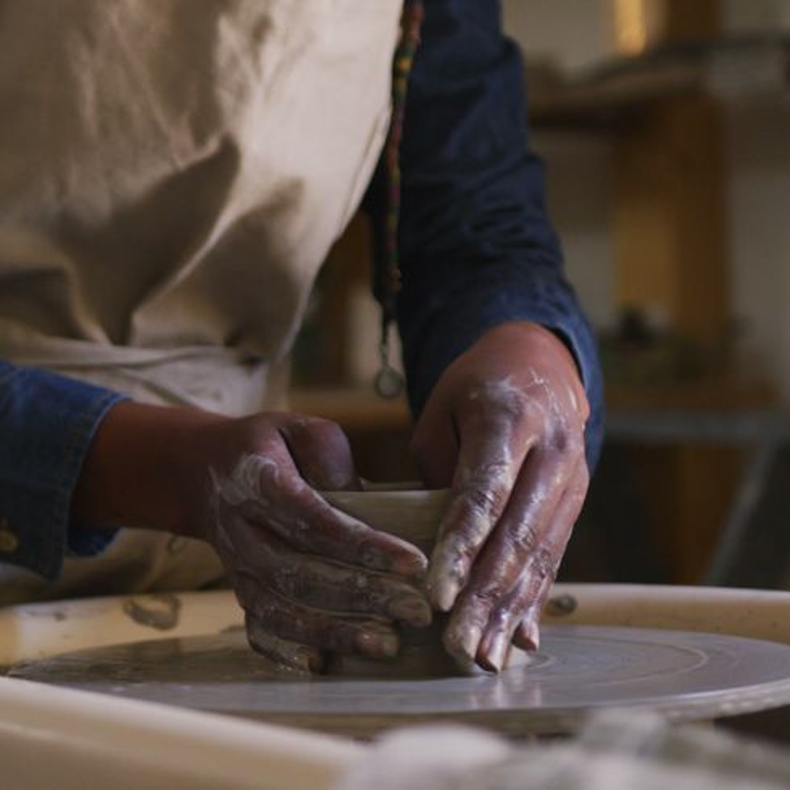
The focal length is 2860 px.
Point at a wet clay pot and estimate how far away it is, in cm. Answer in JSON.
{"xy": [421, 534], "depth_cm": 125.4}
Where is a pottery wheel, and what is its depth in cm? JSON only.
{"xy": [468, 697], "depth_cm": 115.9}
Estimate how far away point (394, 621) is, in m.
1.231
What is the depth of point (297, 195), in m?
1.512
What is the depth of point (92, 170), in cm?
146.3
